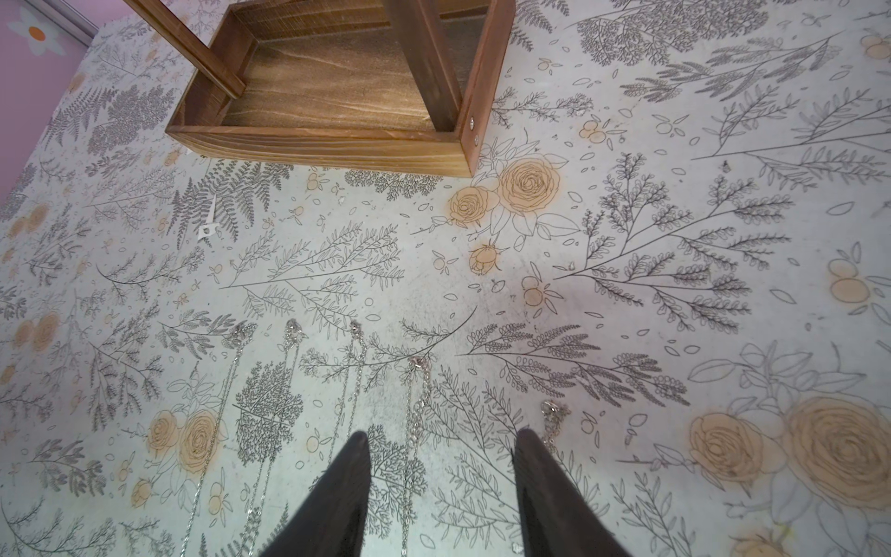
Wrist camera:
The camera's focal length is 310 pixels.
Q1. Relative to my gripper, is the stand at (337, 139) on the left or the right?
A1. left

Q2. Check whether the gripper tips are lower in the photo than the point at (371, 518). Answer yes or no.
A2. no

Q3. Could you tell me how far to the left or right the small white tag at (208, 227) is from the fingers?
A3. 20.8 centimeters left

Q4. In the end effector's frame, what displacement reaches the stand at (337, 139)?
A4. 7.3 centimeters left / 7.1 centimeters up / 16.7 centimeters forward

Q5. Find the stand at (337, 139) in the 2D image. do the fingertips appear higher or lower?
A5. lower

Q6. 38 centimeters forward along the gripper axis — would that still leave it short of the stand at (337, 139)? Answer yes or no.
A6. no

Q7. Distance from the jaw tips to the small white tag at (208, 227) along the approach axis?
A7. 19.9 centimeters

